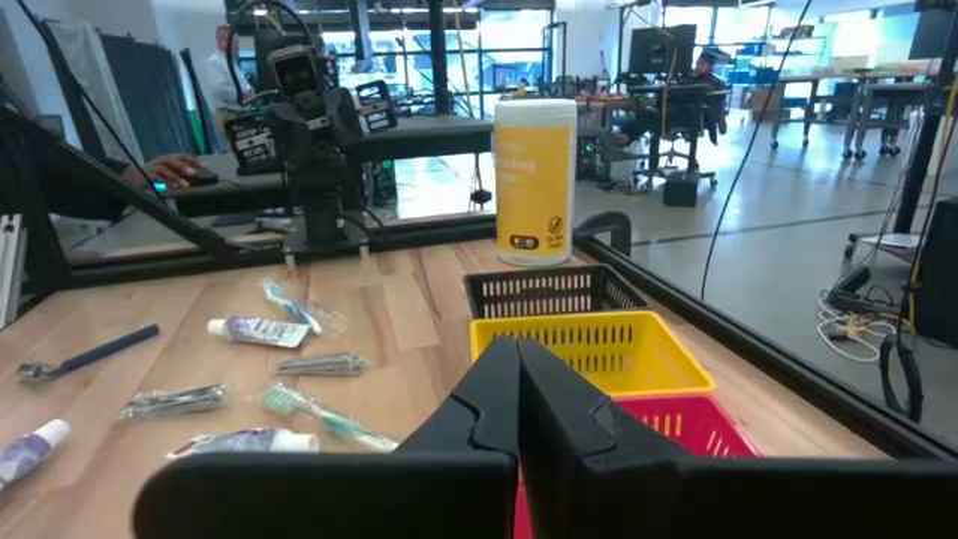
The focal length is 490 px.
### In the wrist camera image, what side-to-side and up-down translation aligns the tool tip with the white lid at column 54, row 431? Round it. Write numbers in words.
Thirty-one centimetres to the left; seventeen centimetres down.

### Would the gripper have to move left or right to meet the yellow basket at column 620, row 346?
Right.

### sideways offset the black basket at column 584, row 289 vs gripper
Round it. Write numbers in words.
Ten centimetres to the right.

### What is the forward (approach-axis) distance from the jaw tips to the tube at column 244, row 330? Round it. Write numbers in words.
Thirty-four centimetres.

